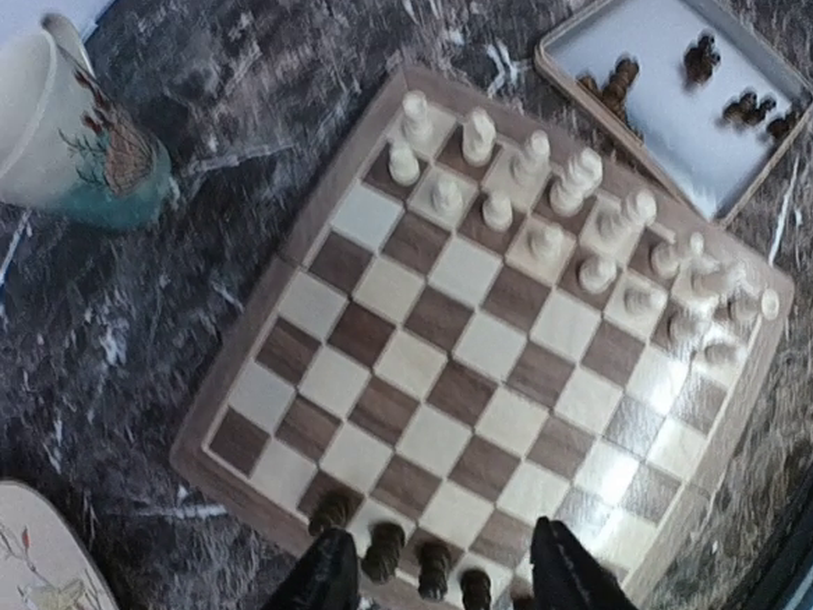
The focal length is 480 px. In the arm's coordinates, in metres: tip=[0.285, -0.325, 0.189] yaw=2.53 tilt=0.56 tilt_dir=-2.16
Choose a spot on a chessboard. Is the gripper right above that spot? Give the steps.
Chessboard: pixel (460, 356)
Going straight down, the gripper lands at: (448, 437)
Offset right in the picture ≈ 0.008 m
Offset up in the picture ≈ 0.042 m
Picture right, in the arm's axes = (cos(yaw), sin(yaw)) = (cos(2.53), sin(2.53)) = (-0.819, 0.574)
Picture up, in the arm's axes = (-sin(yaw), cos(yaw)) = (-0.574, -0.819)
Move = offset right * picture right + offset up * picture up = 0.008 * (-0.819, 0.574) + 0.042 * (-0.574, -0.819) = (-0.031, -0.030) m
New position = tip + move = (0.285, -0.325) + (-0.031, -0.030) = (0.254, -0.355) m
Length of the move = sqrt((-0.031)^2 + (-0.030)^2) = 0.043 m
Lined up (within 0.02 m)? 0.043 >= 0.02, so no
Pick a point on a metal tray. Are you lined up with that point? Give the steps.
Metal tray: pixel (711, 164)
Going straight down, the gripper lands at: (448, 437)
Offset right in the picture ≈ 0.184 m
Offset up in the picture ≈ 0.163 m
Picture right, in the arm's axes = (cos(yaw), sin(yaw)) = (cos(2.53), sin(2.53)) = (-0.819, 0.574)
Picture up, in the arm's axes = (-sin(yaw), cos(yaw)) = (-0.574, -0.819)
Move = offset right * picture right + offset up * picture up = 0.184 * (-0.819, 0.574) + 0.163 * (-0.574, -0.819) = (-0.244, -0.028) m
New position = tip + move = (0.285, -0.325) + (-0.244, -0.028) = (0.041, -0.353) m
Length of the move = sqrt((-0.244)^2 + (-0.028)^2) = 0.246 m
Lined up (within 0.02 m)? 0.246 >= 0.02, so no
